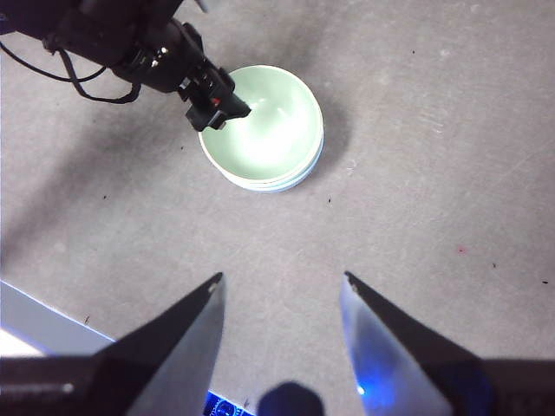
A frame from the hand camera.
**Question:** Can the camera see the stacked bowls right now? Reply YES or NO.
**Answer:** YES

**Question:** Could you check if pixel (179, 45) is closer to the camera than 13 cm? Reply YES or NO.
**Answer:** NO

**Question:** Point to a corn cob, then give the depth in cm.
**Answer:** Can't see any corn cob

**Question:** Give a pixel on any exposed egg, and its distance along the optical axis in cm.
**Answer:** Exposed egg not found

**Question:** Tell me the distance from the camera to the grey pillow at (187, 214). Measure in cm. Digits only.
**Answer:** Grey pillow not visible

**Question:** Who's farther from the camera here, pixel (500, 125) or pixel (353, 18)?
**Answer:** pixel (353, 18)

